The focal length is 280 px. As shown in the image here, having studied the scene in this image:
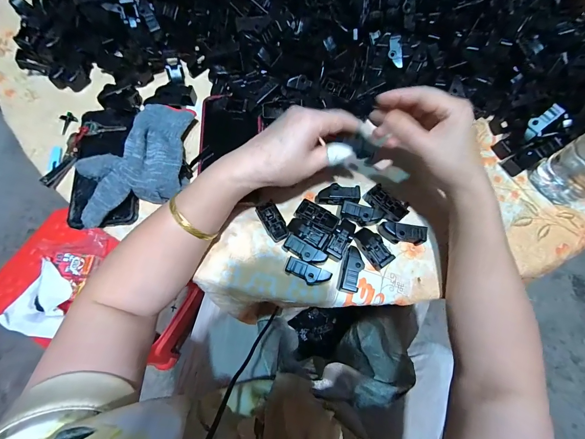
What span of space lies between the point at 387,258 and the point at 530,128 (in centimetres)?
24.1

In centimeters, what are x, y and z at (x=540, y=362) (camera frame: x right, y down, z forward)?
(22.9, 13.3, 25.3)

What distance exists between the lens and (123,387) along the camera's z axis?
0.226 metres

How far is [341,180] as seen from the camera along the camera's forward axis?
1.171 ft

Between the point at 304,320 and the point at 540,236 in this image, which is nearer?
the point at 540,236

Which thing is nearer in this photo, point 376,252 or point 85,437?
point 85,437

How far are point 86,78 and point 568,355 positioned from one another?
157.4 cm

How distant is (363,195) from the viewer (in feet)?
1.129

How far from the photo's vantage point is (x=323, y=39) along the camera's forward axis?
0.372 m

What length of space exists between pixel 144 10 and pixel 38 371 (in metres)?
0.446

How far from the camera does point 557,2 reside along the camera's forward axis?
39.4cm

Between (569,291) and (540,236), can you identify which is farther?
(569,291)

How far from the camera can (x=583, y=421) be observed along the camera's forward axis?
0.926 m

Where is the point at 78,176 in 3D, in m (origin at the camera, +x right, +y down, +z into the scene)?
(-0.260, -0.051, 0.351)

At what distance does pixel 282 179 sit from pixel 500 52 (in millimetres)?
333

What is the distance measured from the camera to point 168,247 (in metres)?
0.273

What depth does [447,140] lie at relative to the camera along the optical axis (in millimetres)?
255

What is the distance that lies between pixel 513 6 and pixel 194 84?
43.5cm

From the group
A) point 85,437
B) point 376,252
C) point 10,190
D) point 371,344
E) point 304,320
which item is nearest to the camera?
point 85,437

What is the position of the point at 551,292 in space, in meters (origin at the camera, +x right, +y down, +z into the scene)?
(1.040, 0.294, 1.110)

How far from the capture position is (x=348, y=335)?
2.326 feet

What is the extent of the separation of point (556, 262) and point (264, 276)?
13.27 inches

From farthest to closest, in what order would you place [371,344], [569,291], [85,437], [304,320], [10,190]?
[10,190] > [569,291] > [304,320] > [371,344] > [85,437]
